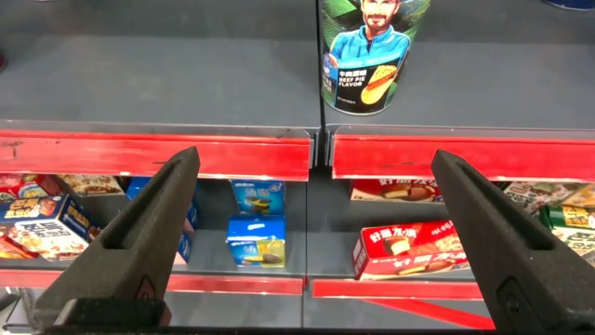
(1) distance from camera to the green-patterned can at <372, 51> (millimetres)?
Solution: 218 millimetres
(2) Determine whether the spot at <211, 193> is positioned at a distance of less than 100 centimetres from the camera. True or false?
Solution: true
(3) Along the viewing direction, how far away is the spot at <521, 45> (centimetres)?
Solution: 32.1 centimetres
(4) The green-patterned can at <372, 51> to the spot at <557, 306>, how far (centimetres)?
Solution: 19.1 centimetres
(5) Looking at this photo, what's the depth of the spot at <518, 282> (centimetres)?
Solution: 7.6 centimetres
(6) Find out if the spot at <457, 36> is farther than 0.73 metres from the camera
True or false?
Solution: false
